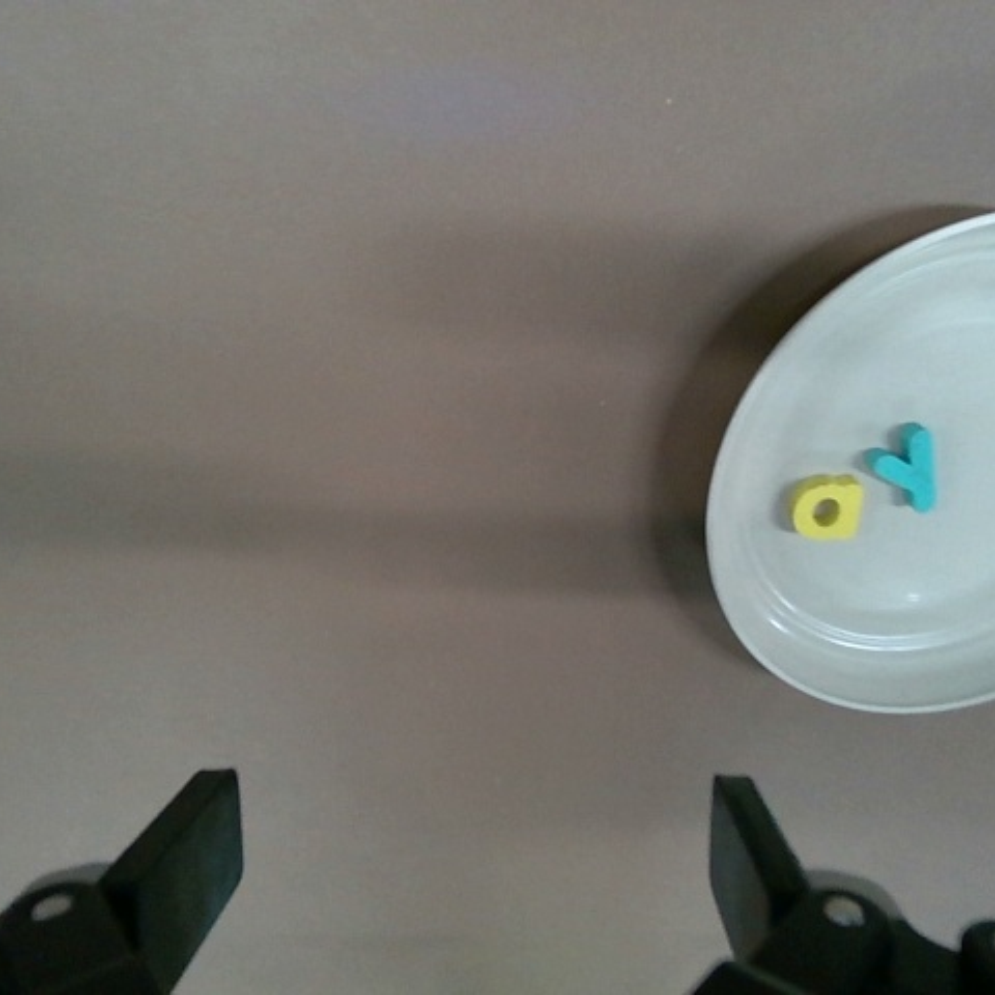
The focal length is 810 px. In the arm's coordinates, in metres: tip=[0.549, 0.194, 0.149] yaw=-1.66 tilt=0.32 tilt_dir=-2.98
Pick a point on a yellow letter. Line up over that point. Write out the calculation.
Yellow letter: at (828, 502)
Spot straight below the gripper: (470, 498)
Gap right in the picture ≈ 0.135 m
Gap up in the picture ≈ -0.005 m
Picture right, in the arm's axes = (cos(yaw), sin(yaw)) = (cos(-1.66), sin(-1.66)) = (-0.089, -0.996)
Picture up, in the arm's axes = (-sin(yaw), cos(yaw)) = (0.996, -0.089)
Move = gap right * picture right + gap up * picture up = 0.135 * (-0.089, -0.996) + (-0.005) * (0.996, -0.089) = (-0.017, -0.134) m
Goal = tip + move = (0.549, 0.194) + (-0.017, -0.134) = (0.532, 0.060) m
Distance to move = sqrt((-0.017)^2 + (-0.134)^2) = 0.135 m
Lined up before the move (within 0.02 m)? 0.135 >= 0.02, so no
